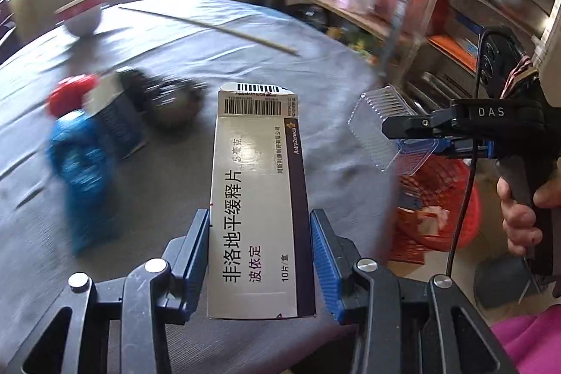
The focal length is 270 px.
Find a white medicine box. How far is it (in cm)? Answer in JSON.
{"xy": [258, 205], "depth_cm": 11.6}
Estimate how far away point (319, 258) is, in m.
0.096
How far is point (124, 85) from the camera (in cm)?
28.1
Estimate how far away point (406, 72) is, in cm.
68.5
